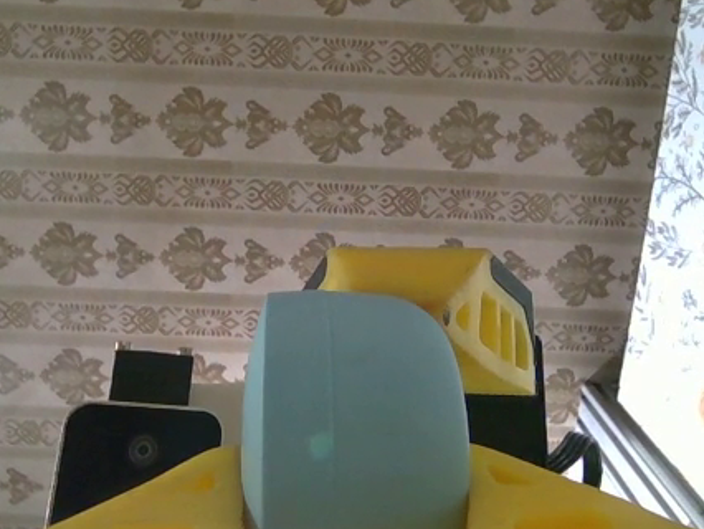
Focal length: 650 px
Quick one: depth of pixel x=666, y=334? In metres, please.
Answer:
0.549
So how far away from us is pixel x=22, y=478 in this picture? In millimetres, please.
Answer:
742
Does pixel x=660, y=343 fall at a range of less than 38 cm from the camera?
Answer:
no
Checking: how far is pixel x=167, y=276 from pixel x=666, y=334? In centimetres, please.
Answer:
48.0
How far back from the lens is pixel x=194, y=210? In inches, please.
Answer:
25.9
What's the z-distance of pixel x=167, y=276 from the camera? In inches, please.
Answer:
26.7
